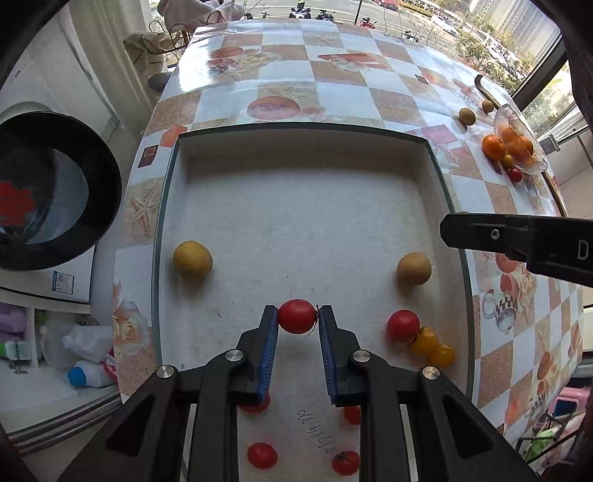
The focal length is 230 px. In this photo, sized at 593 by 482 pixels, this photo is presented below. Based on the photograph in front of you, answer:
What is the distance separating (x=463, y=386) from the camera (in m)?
0.12

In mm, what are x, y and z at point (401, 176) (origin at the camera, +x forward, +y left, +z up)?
(185, -93, 69)

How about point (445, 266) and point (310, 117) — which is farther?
point (310, 117)

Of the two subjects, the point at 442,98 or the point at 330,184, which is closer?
the point at 330,184

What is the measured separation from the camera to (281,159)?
17.7 cm

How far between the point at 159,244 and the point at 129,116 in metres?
1.09

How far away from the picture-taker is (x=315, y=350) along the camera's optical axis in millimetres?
142

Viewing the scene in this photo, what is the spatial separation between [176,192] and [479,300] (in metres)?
0.28

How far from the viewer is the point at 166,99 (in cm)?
19.7

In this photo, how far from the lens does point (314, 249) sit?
160 mm

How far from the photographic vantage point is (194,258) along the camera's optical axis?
130 millimetres

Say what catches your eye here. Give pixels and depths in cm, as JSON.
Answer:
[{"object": "red cherry tomato", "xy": [297, 316], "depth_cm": 11.5}, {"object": "white tray", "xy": [297, 208], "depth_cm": 16.7}]

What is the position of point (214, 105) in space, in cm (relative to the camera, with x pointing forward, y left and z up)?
(19.5, 9.0, 15.8)

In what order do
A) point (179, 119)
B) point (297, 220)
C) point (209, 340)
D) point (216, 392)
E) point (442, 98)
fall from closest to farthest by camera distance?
point (216, 392), point (209, 340), point (297, 220), point (179, 119), point (442, 98)

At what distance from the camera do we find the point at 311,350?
0.14m

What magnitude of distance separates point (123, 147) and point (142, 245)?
1.10 meters

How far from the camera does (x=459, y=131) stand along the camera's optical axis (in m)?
0.22

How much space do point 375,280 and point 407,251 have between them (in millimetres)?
38
